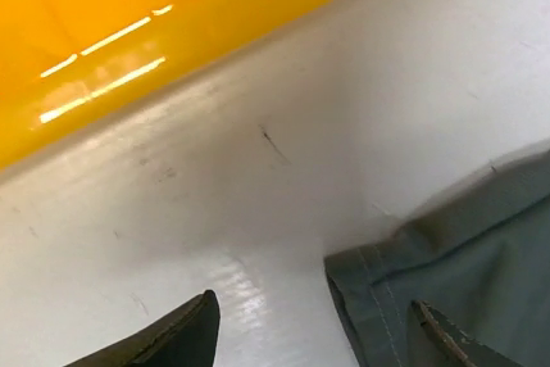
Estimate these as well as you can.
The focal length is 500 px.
<question>In this image, is the glossy yellow bin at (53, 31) less than 23 cm from the tips of the fingers? Answer yes or no.</question>
<answer>Yes.</answer>
